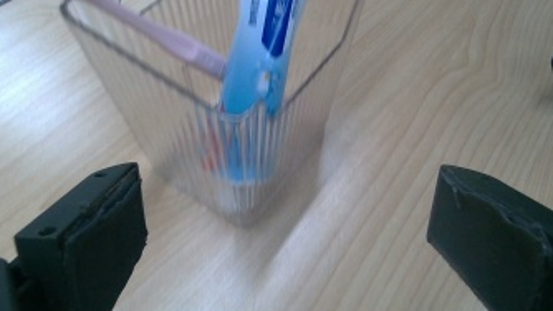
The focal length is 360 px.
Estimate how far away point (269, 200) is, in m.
0.23
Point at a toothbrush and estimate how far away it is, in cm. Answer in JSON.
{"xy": [181, 45], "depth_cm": 18.5}
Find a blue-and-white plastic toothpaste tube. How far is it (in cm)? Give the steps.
Location: (270, 7)
Opposite edges: (232, 45), (289, 56)
Size in pixels = √((289 − 232)² + (56 − 45)²) = 58 px
Actual size ≈ 2.7 cm
Depth = focal length × actual size / size in pixels = 360 × 2.7 / 58 = 16.8 cm
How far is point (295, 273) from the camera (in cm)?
20.4
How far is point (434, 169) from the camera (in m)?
0.24
